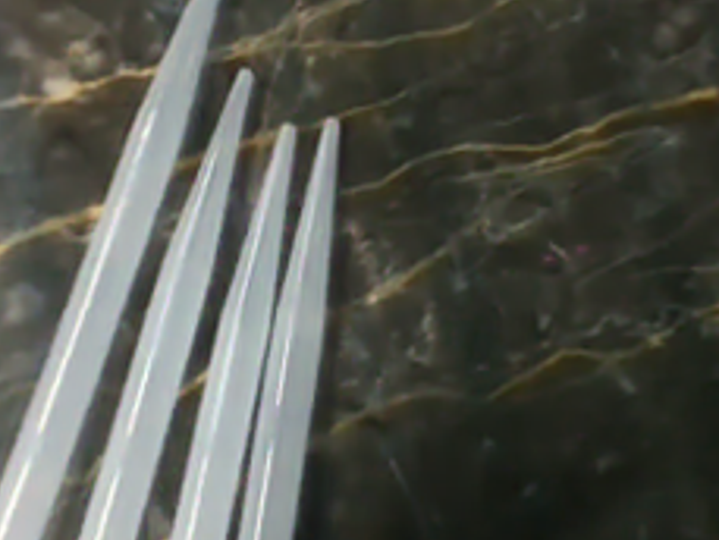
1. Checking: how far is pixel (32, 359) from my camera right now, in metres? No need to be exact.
0.28 metres
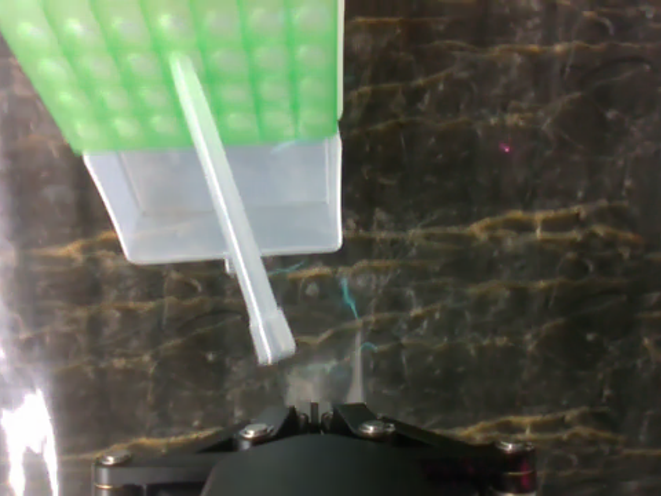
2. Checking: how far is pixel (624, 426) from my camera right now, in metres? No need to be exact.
0.45 metres
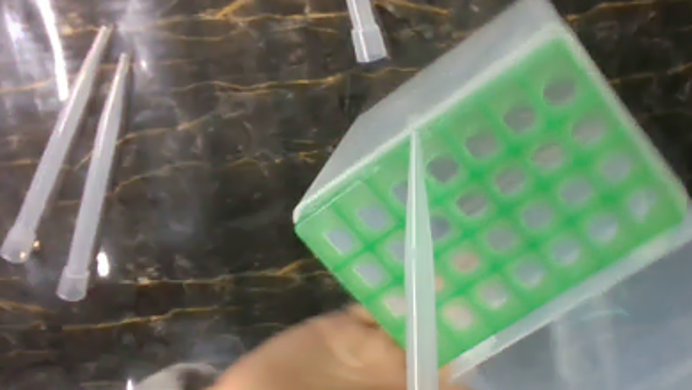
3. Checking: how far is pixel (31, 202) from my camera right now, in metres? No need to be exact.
0.47 metres
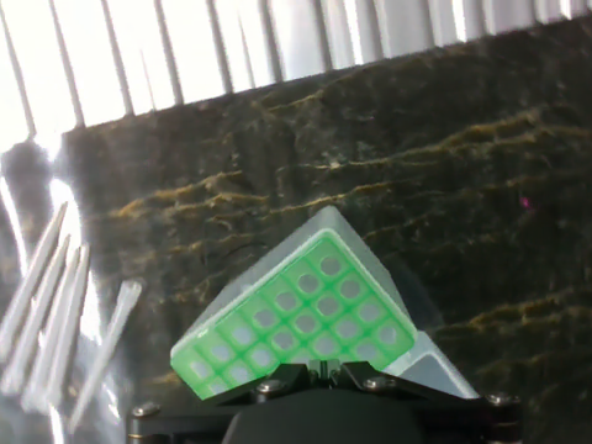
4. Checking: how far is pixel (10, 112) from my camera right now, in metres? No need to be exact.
0.45 metres
